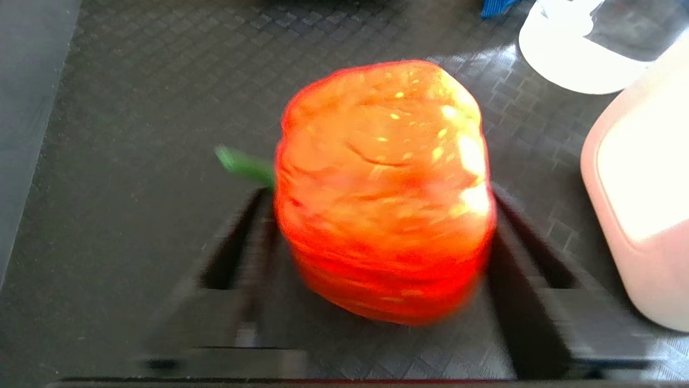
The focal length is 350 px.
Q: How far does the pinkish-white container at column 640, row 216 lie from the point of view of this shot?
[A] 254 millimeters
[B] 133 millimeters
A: [B] 133 millimeters
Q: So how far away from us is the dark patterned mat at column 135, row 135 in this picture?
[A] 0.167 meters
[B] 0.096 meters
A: [A] 0.167 meters
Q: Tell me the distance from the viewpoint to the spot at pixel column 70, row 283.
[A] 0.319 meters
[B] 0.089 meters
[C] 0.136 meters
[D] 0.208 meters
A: [C] 0.136 meters
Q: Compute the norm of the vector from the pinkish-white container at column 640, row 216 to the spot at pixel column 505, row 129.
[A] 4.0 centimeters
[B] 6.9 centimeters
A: [B] 6.9 centimeters
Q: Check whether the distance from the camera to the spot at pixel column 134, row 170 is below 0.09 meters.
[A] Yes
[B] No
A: [B] No
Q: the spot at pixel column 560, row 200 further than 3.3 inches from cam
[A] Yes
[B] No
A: [A] Yes
